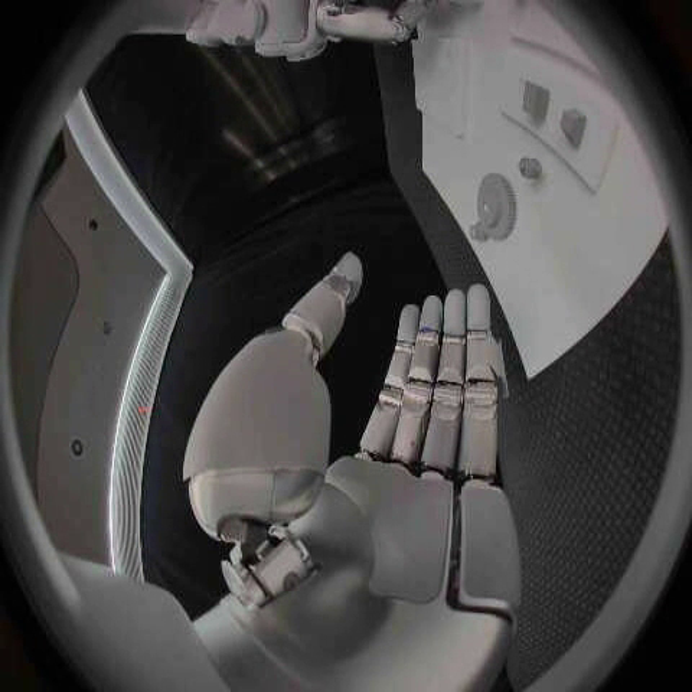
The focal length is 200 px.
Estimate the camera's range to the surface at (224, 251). 145.6 centimeters
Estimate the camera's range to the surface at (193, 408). 104.3 centimeters
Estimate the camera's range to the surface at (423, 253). 101.1 centimeters
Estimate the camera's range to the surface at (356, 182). 123.8 centimeters
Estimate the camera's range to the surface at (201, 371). 111.9 centimeters
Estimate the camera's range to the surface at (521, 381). 19.1 centimeters
